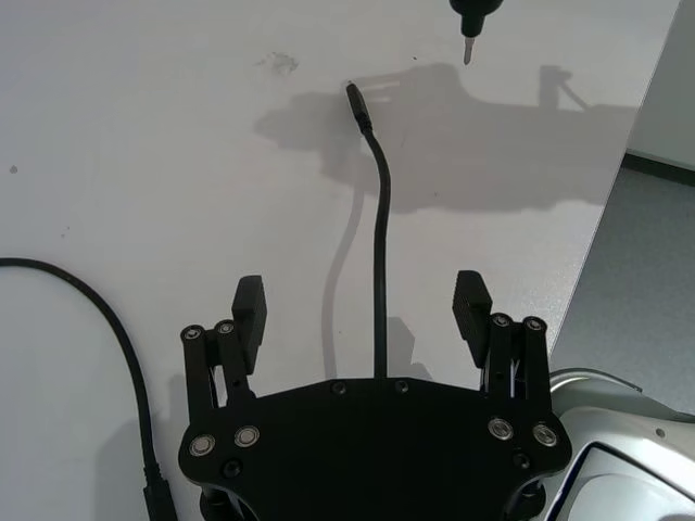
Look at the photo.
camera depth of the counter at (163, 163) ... 258 mm
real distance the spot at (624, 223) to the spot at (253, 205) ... 1260 mm
